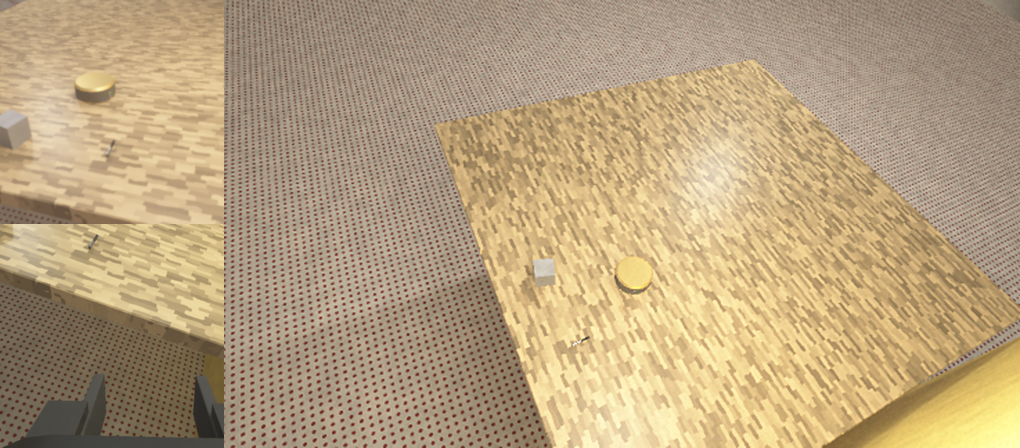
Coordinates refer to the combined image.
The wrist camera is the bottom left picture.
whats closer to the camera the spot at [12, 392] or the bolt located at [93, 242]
Going with the bolt located at [93, 242].
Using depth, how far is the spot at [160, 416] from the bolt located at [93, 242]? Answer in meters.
Looks like 0.713 meters.
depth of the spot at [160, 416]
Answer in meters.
The camera is 0.989 meters from the spot at [160, 416].
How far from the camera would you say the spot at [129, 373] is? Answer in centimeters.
Estimated at 108.4 centimeters.
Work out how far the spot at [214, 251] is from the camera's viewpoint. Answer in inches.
About 20.5 inches.
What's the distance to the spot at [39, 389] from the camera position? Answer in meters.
It's about 0.998 meters away.
